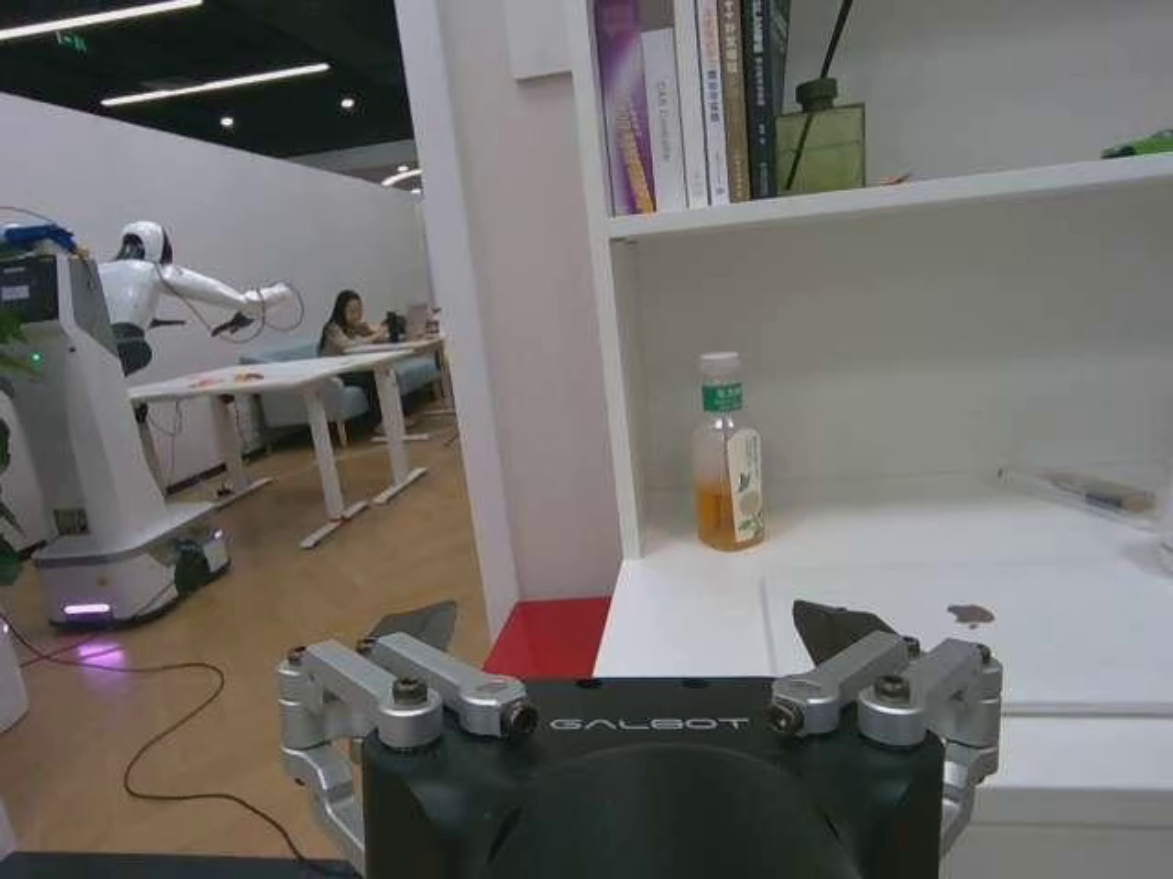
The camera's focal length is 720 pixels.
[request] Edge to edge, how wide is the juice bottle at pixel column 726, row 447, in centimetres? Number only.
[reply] 6.7
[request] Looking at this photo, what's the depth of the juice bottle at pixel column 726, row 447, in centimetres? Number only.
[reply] 72.1
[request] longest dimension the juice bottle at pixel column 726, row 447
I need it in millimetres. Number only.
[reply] 203
